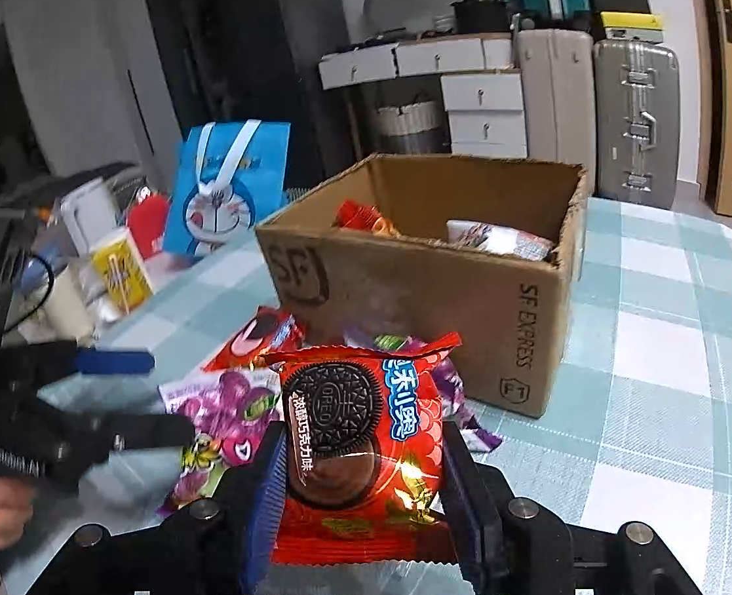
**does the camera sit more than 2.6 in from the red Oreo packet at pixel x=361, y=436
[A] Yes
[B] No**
[A]

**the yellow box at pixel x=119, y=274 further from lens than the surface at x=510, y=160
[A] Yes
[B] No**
[A]

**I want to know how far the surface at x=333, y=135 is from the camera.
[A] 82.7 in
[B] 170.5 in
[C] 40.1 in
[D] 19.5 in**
[A]

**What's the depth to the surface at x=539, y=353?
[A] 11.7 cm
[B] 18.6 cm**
[B]

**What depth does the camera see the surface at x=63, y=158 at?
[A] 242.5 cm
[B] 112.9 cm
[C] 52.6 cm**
[A]

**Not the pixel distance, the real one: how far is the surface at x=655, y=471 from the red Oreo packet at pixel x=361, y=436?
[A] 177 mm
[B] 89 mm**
[A]

